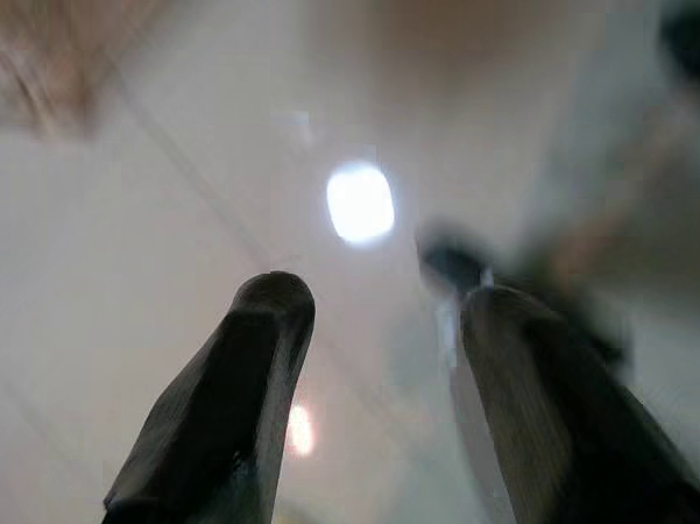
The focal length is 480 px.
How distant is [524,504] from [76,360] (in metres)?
0.948

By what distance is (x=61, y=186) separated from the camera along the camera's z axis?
0.795 metres

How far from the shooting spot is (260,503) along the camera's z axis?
0.216 feet

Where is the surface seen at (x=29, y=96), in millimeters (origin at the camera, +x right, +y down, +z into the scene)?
(-490, -254, 712)

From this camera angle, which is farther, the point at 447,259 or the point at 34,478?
the point at 34,478

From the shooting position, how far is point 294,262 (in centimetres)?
69.0

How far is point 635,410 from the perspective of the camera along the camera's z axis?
0.065 m

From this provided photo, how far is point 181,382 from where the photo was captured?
6.8 centimetres

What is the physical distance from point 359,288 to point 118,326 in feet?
1.466

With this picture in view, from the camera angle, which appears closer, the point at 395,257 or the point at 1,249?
the point at 395,257

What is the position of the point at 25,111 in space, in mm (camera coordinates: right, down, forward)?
(-530, -246, 759)

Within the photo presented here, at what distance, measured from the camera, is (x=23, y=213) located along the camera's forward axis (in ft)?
2.704

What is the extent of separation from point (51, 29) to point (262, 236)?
1.232 ft

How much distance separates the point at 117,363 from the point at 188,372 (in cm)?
87.2

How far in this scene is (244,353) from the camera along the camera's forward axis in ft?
0.226

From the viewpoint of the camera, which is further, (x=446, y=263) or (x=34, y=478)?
(x=34, y=478)

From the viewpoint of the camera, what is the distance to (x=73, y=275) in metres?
0.822

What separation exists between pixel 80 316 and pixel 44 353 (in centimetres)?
11.5

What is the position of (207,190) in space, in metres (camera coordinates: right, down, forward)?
(-0.214, -0.108, 0.709)

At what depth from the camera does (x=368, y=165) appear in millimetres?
641

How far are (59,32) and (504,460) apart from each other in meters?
0.729
